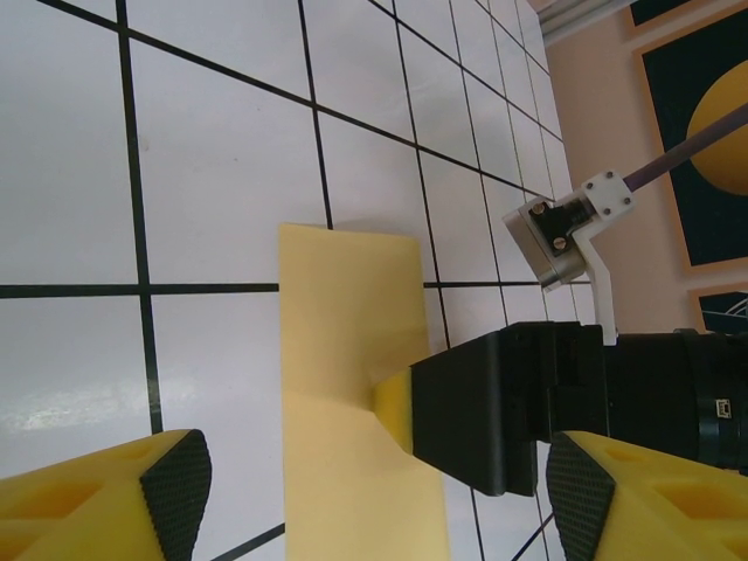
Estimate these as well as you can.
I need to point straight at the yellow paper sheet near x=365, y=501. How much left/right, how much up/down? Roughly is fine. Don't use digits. left: zero inches, then down: five inches
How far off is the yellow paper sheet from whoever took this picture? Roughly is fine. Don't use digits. nine inches
